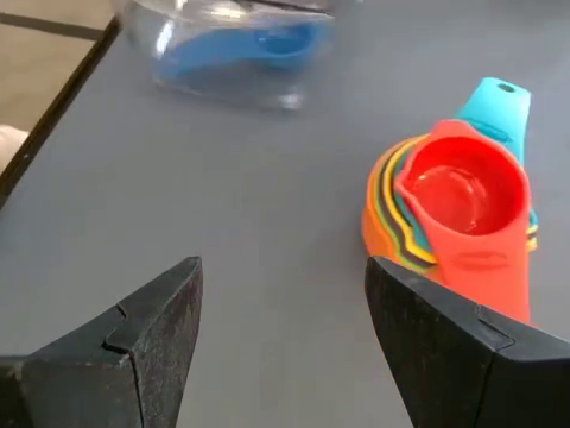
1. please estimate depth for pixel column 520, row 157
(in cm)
21 cm
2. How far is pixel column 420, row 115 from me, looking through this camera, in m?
0.31 m
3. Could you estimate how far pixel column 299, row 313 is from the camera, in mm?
239 mm
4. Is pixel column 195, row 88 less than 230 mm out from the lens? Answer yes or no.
no
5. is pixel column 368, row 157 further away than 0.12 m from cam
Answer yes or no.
yes
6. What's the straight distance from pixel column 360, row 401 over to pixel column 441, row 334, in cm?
16 cm
